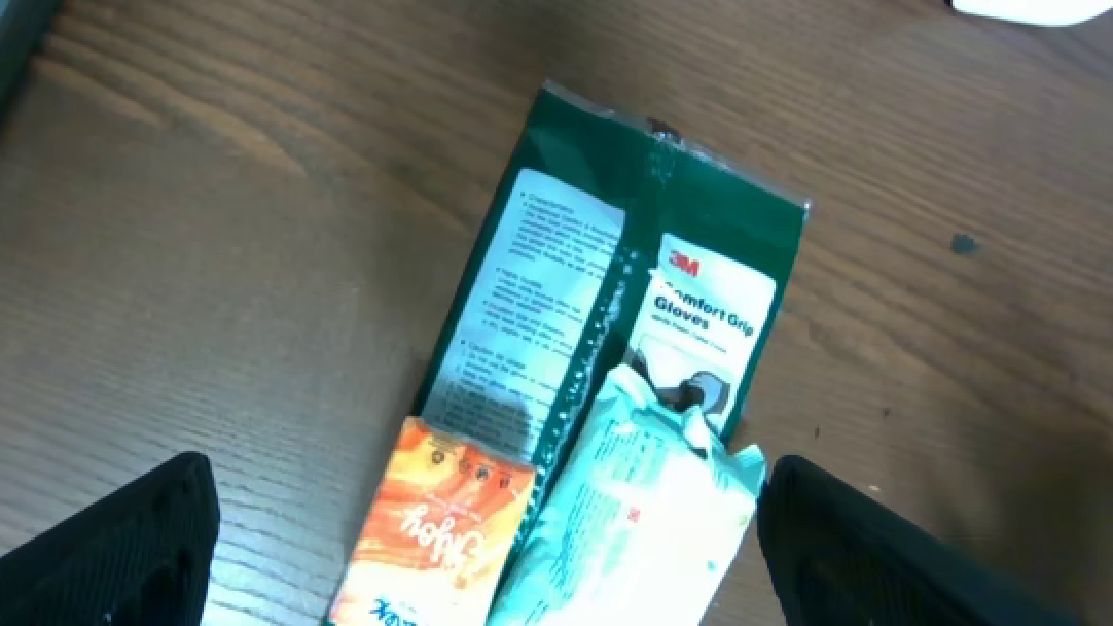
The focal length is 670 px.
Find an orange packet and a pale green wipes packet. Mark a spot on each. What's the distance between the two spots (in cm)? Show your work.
Orange packet: pixel (453, 491), depth ≈ 23.4 cm
Pale green wipes packet: pixel (647, 515), depth ≈ 24.8 cm
Gap in the image plane ≈ 7.3 cm
Depth gap = 24.8 − 23.4 = 1.4 cm
Total distance = √(gap in the image plane² + depth gap²) = √(7.3² + 1.4²) = 7.4 cm
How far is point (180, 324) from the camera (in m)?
0.27
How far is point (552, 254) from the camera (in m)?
0.28
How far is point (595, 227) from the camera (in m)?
0.29
